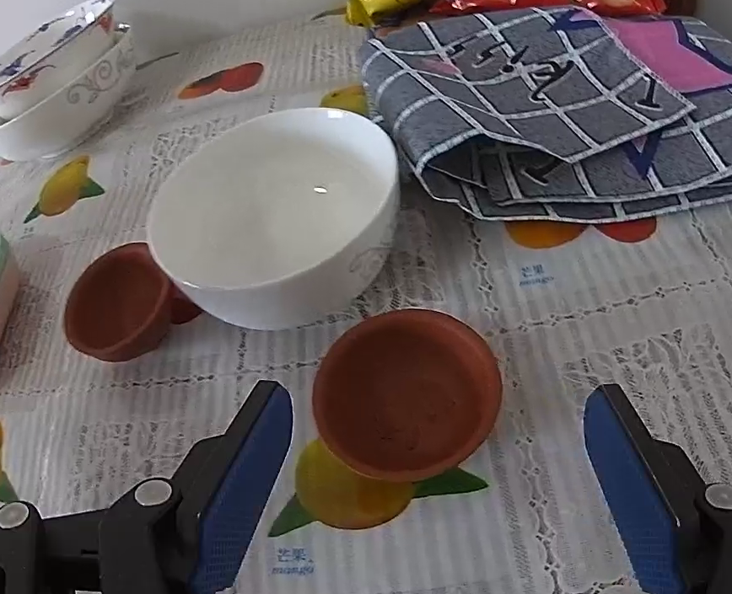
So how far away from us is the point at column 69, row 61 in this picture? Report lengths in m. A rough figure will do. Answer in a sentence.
The depth is 0.37 m.

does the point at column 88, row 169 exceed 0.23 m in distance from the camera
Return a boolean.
True

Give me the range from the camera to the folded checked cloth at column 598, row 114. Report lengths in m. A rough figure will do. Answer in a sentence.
It's about 0.26 m away.

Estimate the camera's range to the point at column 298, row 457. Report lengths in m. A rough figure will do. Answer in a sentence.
The point at column 298, row 457 sits about 0.21 m away.

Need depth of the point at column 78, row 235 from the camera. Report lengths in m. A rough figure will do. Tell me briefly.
Somewhere near 0.34 m.

